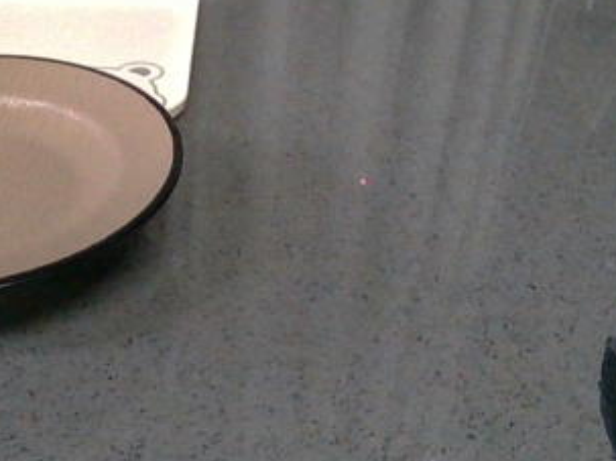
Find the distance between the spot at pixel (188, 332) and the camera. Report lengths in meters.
0.353 metres.
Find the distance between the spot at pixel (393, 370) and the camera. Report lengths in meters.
0.348 metres.
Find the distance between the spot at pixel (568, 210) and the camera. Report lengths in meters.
0.471 metres.
